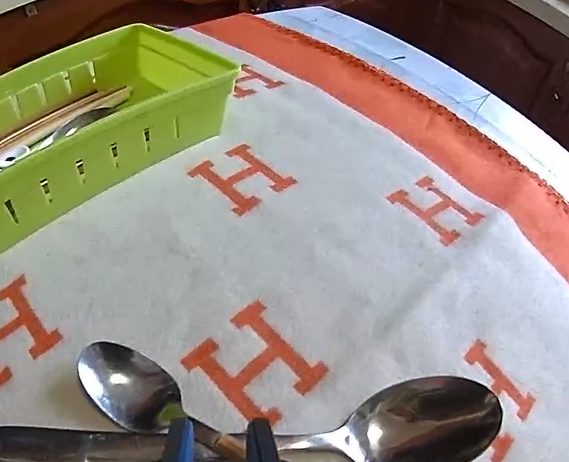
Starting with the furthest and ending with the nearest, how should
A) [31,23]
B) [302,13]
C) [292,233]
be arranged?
[302,13] → [31,23] → [292,233]

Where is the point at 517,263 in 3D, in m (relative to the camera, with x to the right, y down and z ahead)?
(0.142, 0.012, 0.227)

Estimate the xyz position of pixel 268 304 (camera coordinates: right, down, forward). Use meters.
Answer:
(-0.007, 0.032, 0.182)

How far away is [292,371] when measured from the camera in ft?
0.53

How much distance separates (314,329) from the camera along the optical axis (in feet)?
0.58

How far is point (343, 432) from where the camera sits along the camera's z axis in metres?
0.15

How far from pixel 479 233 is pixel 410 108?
13.4 cm

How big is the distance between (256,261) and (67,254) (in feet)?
0.30

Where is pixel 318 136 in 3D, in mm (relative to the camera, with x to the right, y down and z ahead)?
(23, -63, 272)

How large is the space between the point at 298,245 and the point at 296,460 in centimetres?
10.3

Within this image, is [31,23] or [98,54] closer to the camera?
[98,54]

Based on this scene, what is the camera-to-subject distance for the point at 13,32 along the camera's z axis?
32.1 centimetres

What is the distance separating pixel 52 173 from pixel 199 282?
90 mm

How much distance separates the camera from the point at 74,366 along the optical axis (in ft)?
0.48

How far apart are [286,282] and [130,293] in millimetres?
71

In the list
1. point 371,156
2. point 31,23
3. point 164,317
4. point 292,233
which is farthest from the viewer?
point 31,23

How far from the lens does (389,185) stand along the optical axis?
0.25 m

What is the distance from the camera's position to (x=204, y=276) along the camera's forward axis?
187 mm

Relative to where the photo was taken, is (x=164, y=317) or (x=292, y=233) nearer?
(x=164, y=317)

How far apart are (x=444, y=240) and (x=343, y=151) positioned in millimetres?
85

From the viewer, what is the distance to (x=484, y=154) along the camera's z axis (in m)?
0.30

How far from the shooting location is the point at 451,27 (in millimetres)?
727

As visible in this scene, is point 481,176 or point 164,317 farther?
point 481,176
